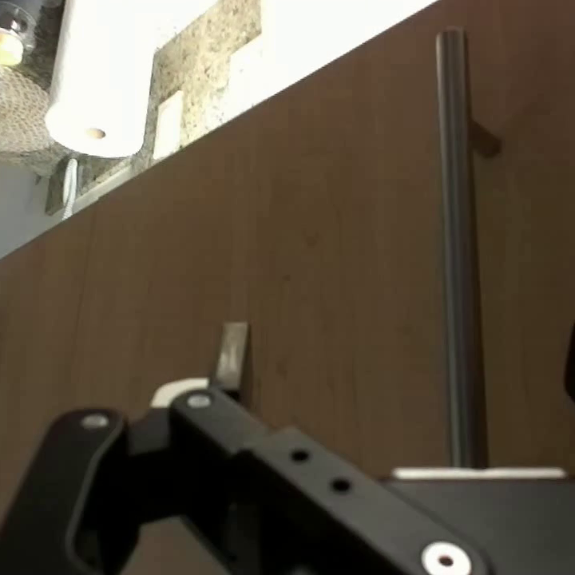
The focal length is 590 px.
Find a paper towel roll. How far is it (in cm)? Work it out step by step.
Position in the image: (97, 110)
Opposite edges: (54, 70), (150, 82)
Apparent size = sqrt((150 - 54)^2 + (82 - 70)^2) = 97 px
Physical size: about 15.8 cm
Distance from the camera = focal length * physical size / apparent size = 590 * 15.8 / 97 = 96.1 cm
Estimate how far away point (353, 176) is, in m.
0.288
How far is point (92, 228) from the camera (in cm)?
50.7
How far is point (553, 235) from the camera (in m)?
0.209
